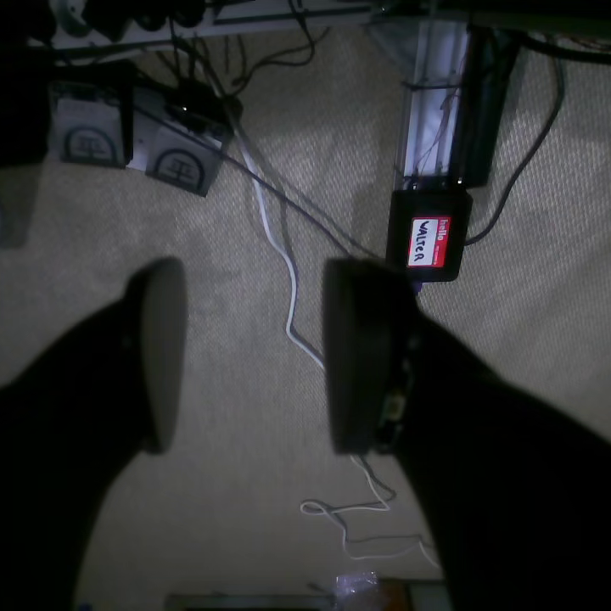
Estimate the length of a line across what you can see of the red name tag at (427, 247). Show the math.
True span ≈ 6.8 cm
Endpoints: (425, 268), (432, 217)
Span in pixels = √((432 − 425)² + (268 − 217)²) = 51 px
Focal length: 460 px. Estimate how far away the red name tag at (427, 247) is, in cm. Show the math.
Distance from the camera = focal length × true span ÷ span in pixels = 460 × 6.8 ÷ 51 = 61.3 cm
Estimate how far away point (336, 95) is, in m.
0.602
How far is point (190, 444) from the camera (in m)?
0.994
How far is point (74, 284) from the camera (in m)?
0.781
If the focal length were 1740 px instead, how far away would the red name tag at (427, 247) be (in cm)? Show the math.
Distance from the camera = focal length × true span ÷ span in pixels = 1740 × 6.8 ÷ 51 = 232.0 cm
